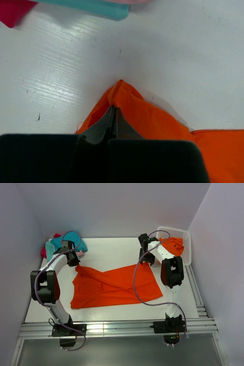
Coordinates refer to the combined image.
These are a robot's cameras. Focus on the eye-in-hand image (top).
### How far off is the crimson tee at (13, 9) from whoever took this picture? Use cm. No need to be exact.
15 cm

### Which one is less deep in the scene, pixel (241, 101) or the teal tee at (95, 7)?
the teal tee at (95, 7)

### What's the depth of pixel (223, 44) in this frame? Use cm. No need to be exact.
22 cm

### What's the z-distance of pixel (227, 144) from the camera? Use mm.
288 mm

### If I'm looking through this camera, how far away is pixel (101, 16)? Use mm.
182 mm

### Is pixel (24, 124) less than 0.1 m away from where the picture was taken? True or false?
false

